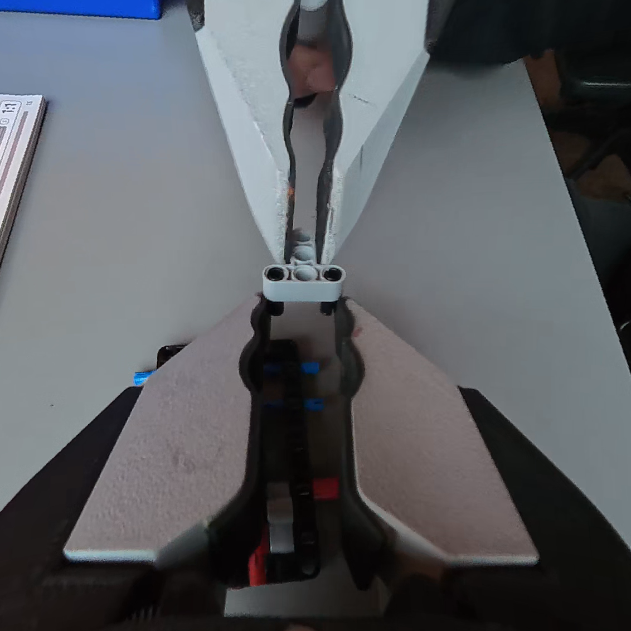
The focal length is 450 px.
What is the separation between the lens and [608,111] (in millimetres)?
1146

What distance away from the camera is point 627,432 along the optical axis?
0.610 ft

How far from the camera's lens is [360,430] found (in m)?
0.084

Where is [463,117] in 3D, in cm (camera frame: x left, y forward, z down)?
(-8.8, 27.8, -11.6)

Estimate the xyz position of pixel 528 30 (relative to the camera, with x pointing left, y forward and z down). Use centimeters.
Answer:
(-12.7, 28.4, -16.8)

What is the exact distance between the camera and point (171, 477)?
73 millimetres

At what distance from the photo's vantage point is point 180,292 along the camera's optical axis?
0.656ft

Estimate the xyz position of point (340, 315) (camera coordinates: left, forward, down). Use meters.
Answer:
(-0.007, 0.124, 0.001)

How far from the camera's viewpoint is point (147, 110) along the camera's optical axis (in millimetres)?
257

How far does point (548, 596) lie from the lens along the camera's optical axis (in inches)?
2.26

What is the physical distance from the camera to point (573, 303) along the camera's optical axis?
0.217m

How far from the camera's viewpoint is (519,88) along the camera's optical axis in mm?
298
